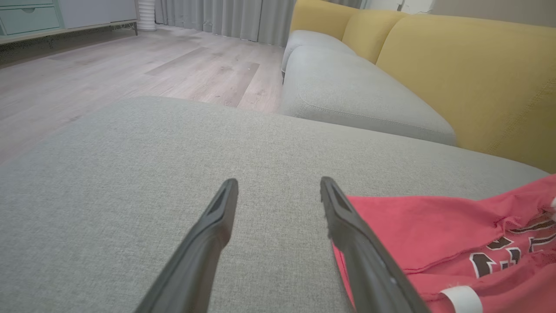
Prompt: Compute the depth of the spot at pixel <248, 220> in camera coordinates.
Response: approximately 21.1cm

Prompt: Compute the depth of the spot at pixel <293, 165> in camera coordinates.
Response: approximately 29.0cm

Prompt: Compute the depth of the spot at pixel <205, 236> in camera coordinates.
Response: approximately 7.2cm

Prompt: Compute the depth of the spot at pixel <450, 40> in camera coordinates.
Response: approximately 83.1cm

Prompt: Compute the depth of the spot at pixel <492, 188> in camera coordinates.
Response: approximately 32.8cm

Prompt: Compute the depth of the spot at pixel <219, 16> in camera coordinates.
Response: approximately 318.0cm

